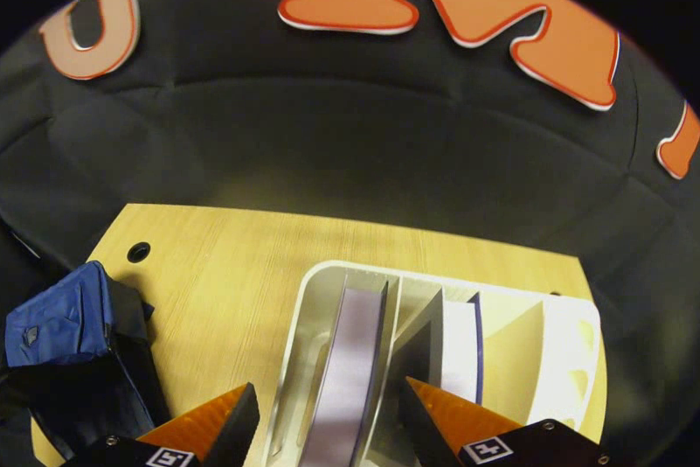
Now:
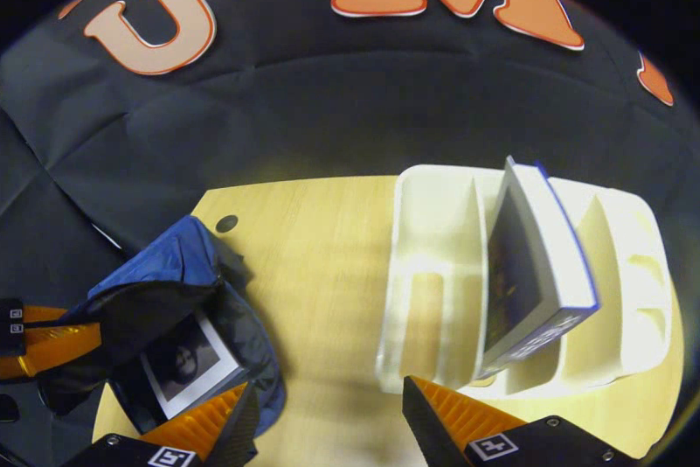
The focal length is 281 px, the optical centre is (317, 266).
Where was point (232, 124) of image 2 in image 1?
[149, 144]
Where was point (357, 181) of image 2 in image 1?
[280, 218]
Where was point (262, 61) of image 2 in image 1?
[186, 77]
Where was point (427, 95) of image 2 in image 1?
[377, 141]
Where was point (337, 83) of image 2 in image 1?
[269, 113]
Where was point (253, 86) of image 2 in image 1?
[173, 105]
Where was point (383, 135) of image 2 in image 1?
[314, 176]
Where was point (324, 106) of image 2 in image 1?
[250, 138]
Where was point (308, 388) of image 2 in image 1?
hidden
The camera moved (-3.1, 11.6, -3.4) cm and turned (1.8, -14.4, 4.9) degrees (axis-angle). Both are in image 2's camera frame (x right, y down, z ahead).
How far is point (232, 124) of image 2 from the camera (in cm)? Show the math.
In image 1: (149, 144)
Lens distortion: too large to triangulate
Depth by eye ≈ 46.3 cm
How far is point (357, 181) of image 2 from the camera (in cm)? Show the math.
In image 1: (280, 218)
Lens distortion: too large to triangulate
Depth by eye ≈ 56.1 cm
